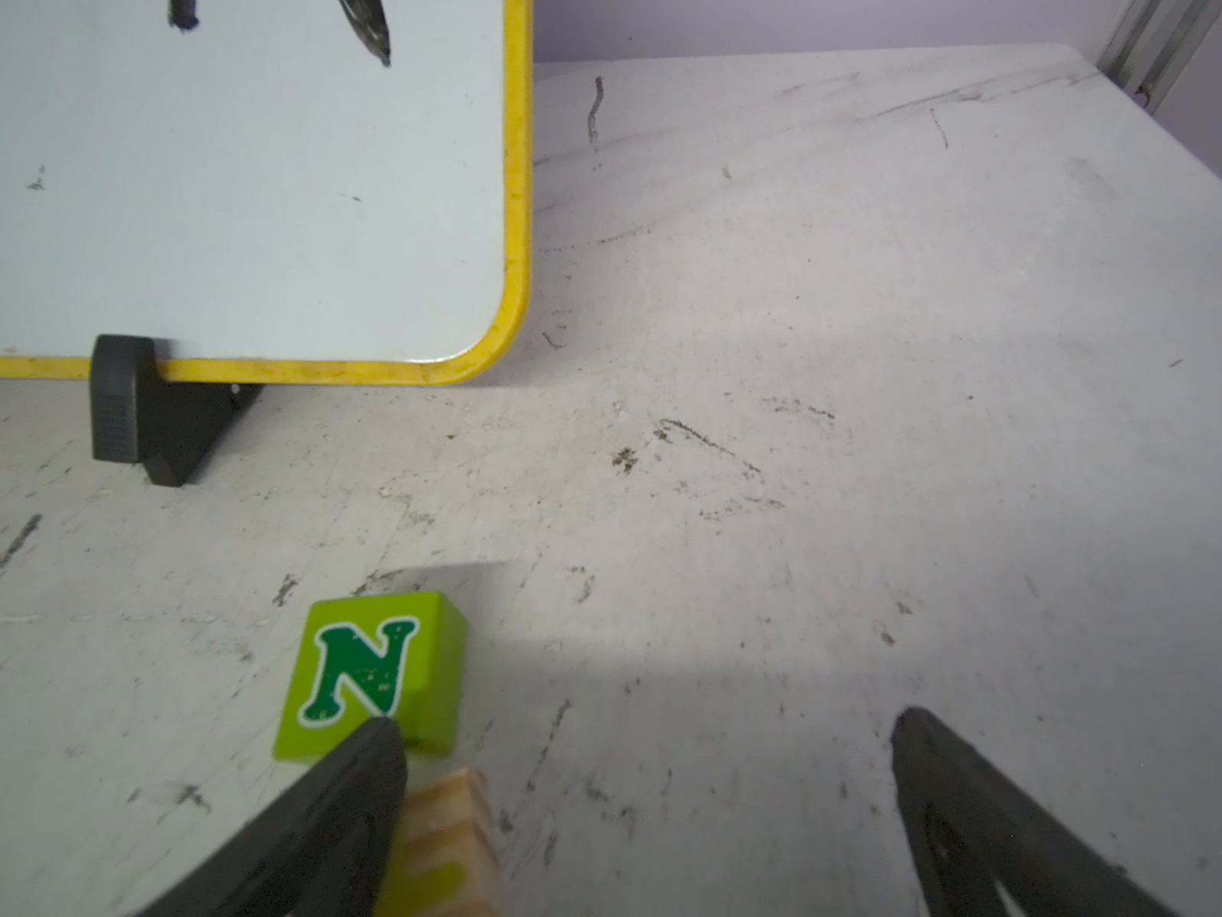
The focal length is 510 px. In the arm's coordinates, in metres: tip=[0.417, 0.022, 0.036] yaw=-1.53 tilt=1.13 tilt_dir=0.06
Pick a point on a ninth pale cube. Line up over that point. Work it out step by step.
Ninth pale cube: pixel (447, 841)
Spot straight below the gripper: (646, 761)
Error right in the image ≈ -0.035 m
Error up in the image ≈ -0.015 m
Image right, in the arm's axes = (cos(yaw), sin(yaw)) = (cos(-1.53), sin(-1.53)) = (0.041, -0.999)
Image up, in the arm's axes = (-sin(yaw), cos(yaw)) = (0.999, 0.041)
Move = error right × image right + error up × image up = -0.035 × (0.041, -0.999) + (-0.015) × (0.999, 0.041) = (-0.016, 0.034) m
New position = tip + move = (0.417, 0.022) + (-0.016, 0.034) = (0.401, 0.056) m
Length of the move = √((-0.016)² + 0.034²) = 0.038 m
Lined up before the move (within 0.02 m)? 0.038 ≥ 0.02, so no
